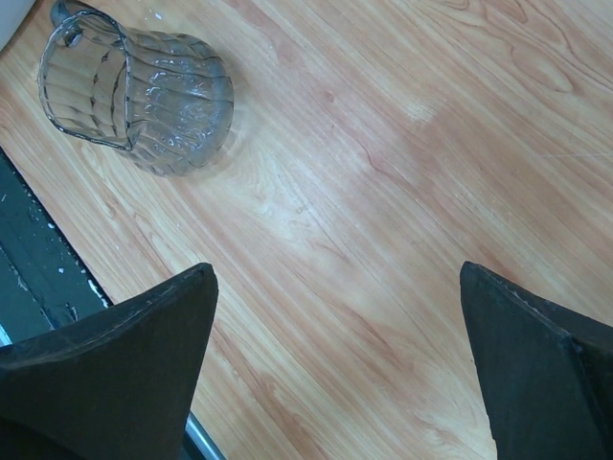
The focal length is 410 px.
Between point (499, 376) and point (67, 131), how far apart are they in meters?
0.289

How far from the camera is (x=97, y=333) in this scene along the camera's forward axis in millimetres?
85

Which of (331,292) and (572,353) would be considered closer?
(572,353)

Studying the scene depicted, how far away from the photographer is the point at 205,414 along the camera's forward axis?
0.098 m

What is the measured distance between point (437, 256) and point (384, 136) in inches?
3.49

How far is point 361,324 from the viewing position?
0.287 meters

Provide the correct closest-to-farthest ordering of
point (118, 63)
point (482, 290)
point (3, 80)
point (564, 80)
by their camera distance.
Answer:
point (482, 290) → point (564, 80) → point (118, 63) → point (3, 80)

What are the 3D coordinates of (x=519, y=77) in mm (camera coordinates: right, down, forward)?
(132, -95, 243)

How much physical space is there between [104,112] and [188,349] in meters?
0.264

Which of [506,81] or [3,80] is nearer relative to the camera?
[506,81]

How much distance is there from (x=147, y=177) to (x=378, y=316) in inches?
9.00

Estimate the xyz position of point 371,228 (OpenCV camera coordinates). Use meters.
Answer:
(0.045, -0.001, 0.283)

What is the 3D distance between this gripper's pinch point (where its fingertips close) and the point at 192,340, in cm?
6.7

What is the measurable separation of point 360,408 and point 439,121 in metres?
0.205

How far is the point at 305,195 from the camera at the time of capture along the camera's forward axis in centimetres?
30.3

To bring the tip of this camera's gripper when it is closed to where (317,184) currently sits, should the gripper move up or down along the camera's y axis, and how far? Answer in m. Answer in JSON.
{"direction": "up", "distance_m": 0.050}

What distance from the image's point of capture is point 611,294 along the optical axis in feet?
0.737

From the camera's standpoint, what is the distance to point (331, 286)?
29.5 centimetres

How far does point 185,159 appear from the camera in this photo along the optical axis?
0.307 meters

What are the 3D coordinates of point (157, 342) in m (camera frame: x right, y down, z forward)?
(-0.029, 0.022, 0.082)

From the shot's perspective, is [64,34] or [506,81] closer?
[506,81]

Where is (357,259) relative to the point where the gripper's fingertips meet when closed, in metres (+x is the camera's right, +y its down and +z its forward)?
(0.030, 0.003, 0.138)

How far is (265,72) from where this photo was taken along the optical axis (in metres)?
0.315

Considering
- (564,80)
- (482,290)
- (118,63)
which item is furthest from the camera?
(118,63)

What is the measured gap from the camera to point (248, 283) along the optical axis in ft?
1.060

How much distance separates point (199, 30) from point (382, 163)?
191 mm

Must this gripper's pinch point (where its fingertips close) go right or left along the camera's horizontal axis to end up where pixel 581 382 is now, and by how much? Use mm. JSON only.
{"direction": "right", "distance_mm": 27}
